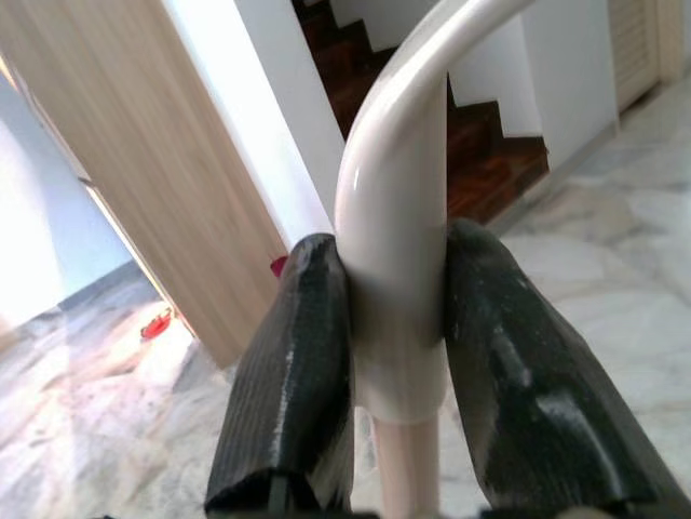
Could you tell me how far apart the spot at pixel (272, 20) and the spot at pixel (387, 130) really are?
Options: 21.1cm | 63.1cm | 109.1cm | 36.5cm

109.1cm

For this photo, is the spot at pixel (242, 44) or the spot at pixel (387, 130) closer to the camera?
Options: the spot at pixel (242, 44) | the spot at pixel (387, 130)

the spot at pixel (387, 130)

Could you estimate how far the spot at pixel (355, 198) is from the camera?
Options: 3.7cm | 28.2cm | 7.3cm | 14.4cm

7.3cm

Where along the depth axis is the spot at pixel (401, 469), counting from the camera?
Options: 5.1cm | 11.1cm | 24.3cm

11.1cm

